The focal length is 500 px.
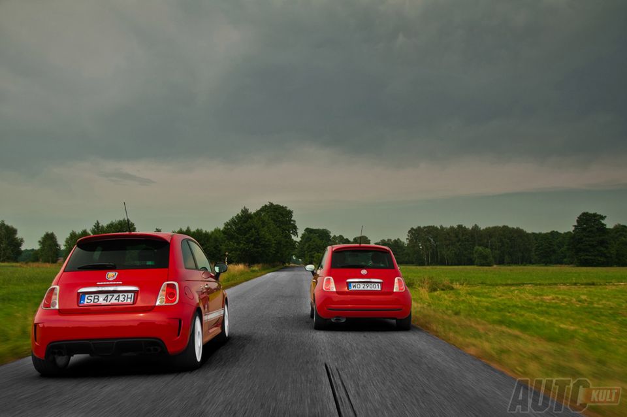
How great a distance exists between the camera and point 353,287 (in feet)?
30.6

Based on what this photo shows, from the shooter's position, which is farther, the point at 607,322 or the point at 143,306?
the point at 607,322

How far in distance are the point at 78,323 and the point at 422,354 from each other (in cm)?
440

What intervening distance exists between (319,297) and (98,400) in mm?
5338

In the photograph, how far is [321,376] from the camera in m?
5.39

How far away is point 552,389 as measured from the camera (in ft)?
17.0

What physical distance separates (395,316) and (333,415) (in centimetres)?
555

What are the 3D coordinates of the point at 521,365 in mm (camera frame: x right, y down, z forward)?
(2662, 2010, 6383)

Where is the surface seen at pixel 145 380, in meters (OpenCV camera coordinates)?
(-1.79, 1.84, 5.32)

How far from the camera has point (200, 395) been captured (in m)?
4.59

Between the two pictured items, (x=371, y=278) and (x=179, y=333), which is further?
(x=371, y=278)

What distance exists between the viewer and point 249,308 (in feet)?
44.4

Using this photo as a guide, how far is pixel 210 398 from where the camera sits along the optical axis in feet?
14.7

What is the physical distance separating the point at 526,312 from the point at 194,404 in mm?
13603

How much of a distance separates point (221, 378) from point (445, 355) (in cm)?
317

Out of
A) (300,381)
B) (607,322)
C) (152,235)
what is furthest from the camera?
(607,322)

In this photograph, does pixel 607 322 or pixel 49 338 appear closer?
pixel 49 338

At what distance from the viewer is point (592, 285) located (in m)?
38.3

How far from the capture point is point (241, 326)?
32.8 feet

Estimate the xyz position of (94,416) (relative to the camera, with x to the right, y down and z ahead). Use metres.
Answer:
(-1.73, 1.64, 3.93)

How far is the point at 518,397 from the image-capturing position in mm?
4582

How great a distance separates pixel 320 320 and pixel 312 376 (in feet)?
13.1

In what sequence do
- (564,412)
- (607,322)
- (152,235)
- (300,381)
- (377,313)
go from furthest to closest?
(607,322) → (377,313) → (152,235) → (300,381) → (564,412)
